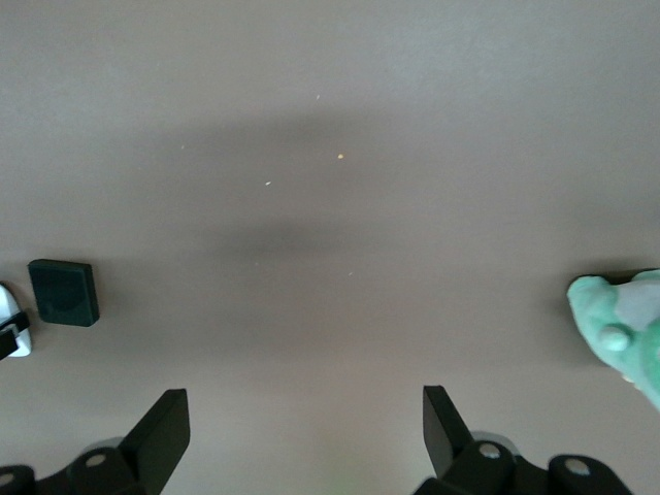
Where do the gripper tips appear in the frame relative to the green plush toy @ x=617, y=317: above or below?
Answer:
below
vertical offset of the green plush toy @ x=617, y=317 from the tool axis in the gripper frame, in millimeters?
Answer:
27 mm down
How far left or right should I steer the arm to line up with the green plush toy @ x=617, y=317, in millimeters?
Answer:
278 mm right
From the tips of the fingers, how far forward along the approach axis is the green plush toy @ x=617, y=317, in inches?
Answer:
about 7.9 in
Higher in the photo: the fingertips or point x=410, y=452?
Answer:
the fingertips
